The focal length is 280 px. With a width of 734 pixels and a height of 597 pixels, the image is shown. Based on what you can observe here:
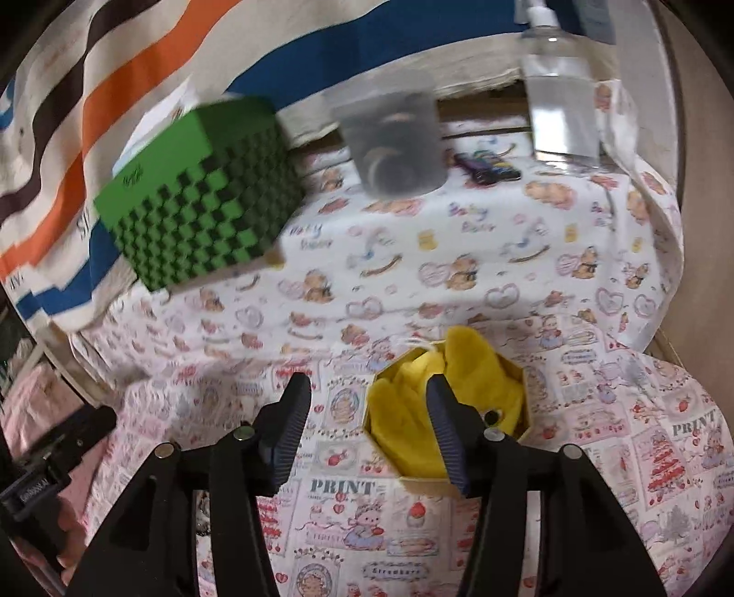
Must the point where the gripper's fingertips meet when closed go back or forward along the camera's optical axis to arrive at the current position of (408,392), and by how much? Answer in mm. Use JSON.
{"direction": "forward", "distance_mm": 95}

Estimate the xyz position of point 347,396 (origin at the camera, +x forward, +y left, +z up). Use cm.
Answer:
(25.8, 1.8, -8.5)

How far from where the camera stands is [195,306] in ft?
0.961

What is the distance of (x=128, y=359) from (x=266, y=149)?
0.508 m

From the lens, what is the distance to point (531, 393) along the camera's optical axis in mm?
203

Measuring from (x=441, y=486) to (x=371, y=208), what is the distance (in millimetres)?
210

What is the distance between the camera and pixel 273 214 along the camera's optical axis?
23.0 centimetres

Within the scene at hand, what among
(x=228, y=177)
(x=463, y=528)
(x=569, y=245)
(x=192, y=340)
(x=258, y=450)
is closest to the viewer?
(x=258, y=450)

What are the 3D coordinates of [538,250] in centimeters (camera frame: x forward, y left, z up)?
(20.8, -15.0, 4.9)

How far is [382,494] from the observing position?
0.582ft

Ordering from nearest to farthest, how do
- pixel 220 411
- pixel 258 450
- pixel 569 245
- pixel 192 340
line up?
pixel 258 450 < pixel 569 245 < pixel 220 411 < pixel 192 340

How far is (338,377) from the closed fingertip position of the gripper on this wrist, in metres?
0.152

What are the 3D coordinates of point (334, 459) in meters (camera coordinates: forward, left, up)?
(0.211, 0.026, -0.127)

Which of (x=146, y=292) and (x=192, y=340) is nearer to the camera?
(x=146, y=292)

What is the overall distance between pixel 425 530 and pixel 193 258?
287mm

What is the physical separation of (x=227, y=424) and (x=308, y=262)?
7.84 inches

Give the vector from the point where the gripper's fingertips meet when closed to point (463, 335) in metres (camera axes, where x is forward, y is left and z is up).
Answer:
(0.079, -0.075, 0.015)

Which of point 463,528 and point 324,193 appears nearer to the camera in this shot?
point 463,528

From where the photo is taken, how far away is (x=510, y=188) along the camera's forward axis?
7.36 inches

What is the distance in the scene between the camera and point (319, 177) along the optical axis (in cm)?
29.5

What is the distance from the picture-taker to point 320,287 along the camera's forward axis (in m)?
0.258

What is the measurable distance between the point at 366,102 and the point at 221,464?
226 mm

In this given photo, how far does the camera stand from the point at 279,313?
0.289 metres

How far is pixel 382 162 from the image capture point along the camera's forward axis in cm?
20.3

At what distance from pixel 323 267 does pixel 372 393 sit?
11.5 cm

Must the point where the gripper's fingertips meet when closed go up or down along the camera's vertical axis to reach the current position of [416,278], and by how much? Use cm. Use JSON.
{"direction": "up", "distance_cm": 6.1}

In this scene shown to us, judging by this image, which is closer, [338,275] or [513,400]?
[513,400]
